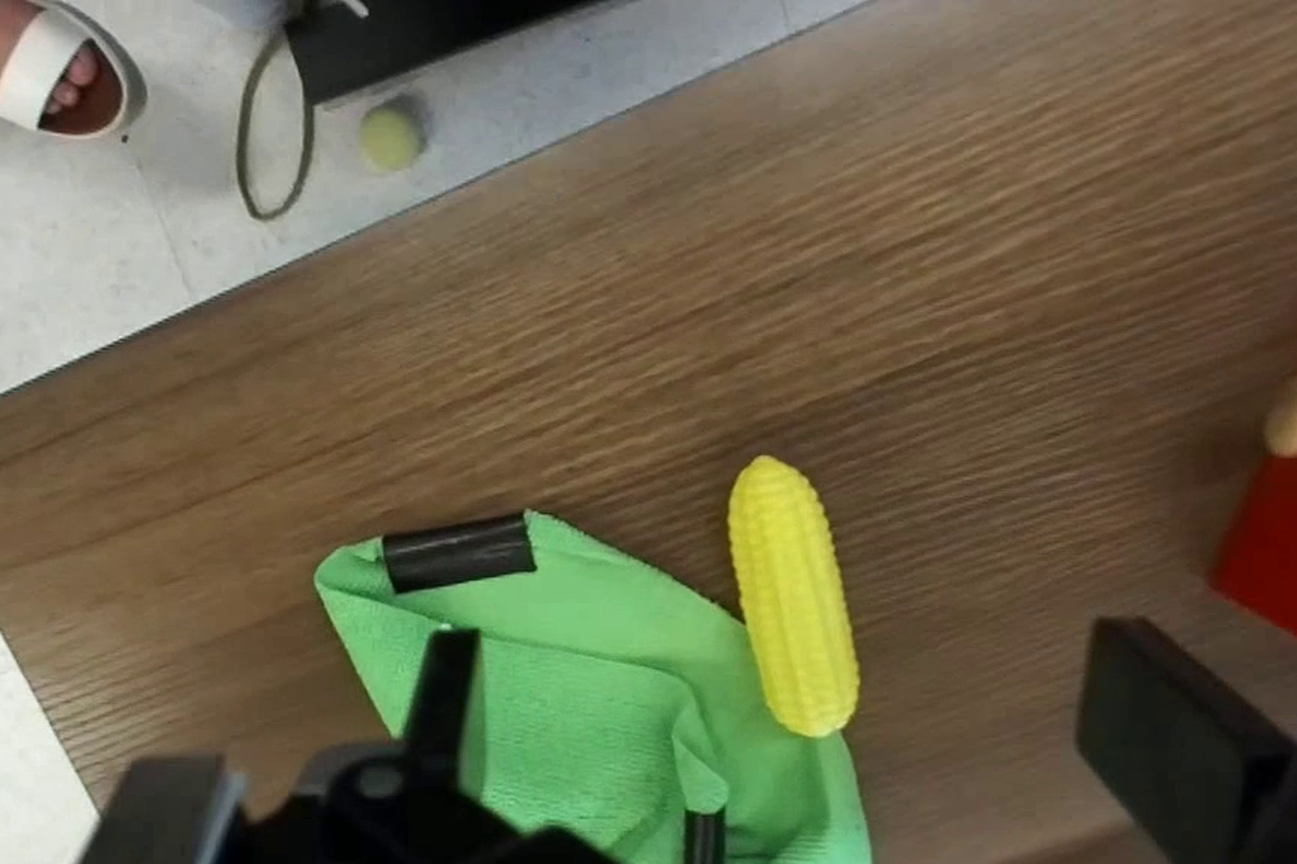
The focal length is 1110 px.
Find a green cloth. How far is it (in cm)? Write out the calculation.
Location: (638, 736)
Edge pixels: (320, 565), (867, 839)
Size in pixels = sqrt((867 - 320)^2 + (839 - 565)^2) = 612 px
Actual size ≈ 21.1 cm
Depth = focal length * actual size / size in pixels = 1110 * 21.1 / 612 = 38.3 cm
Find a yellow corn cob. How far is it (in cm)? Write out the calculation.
Location: (800, 643)
Edge pixels: (765, 458), (818, 734)
Size in pixels = sqrt((818 - 765)^2 + (734 - 458)^2) = 281 px
Actual size ≈ 9.1 cm
Depth = focal length * actual size / size in pixels = 1110 * 9.1 / 281 = 35.9 cm
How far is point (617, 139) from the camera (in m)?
0.347
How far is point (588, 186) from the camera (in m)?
0.350
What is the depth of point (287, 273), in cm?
36.4
